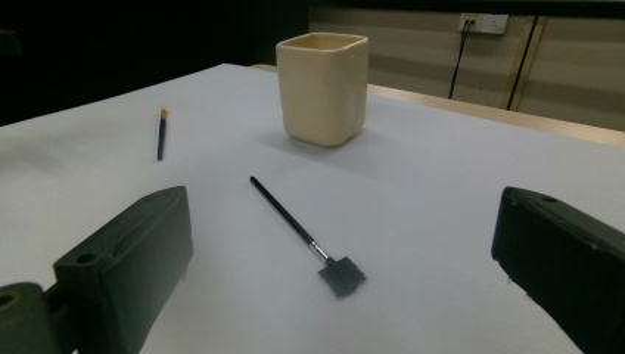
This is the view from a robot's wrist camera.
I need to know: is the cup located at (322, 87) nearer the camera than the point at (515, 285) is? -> no
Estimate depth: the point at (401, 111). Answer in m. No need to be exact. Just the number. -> 0.45
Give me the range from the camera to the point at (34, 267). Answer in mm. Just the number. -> 238
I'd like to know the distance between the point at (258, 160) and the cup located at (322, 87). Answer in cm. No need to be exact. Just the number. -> 10
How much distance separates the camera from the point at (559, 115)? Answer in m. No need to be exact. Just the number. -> 1.25
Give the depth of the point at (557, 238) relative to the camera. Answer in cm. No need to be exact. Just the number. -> 7
